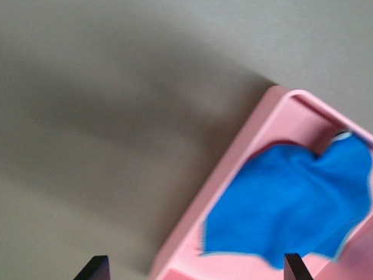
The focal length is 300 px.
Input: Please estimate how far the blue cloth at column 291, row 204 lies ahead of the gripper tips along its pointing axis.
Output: approximately 21.5 centimetres
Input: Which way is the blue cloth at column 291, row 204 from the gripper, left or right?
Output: right
